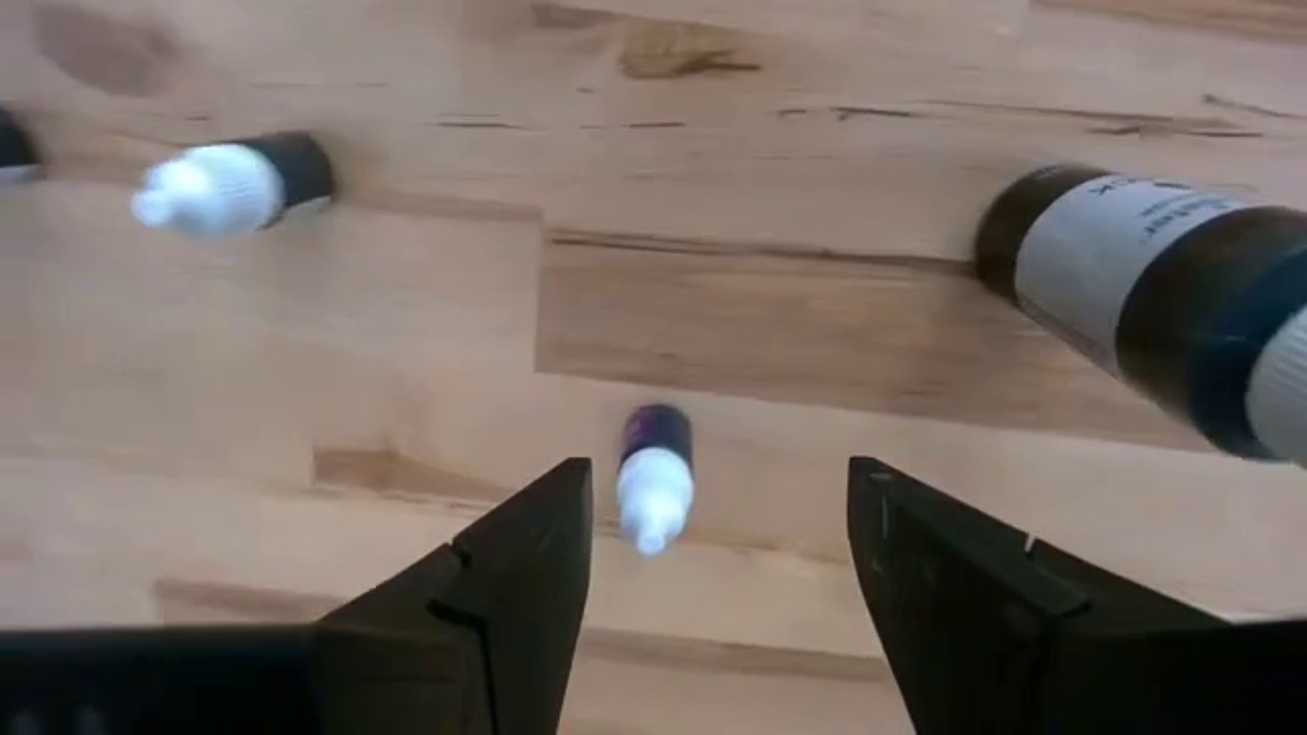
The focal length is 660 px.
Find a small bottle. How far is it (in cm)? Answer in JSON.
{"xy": [219, 192], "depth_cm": 12.0}
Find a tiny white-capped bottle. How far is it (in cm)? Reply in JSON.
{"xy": [21, 160], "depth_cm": 15.3}
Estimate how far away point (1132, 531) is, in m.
0.188
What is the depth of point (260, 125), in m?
0.152
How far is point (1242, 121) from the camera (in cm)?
14.4
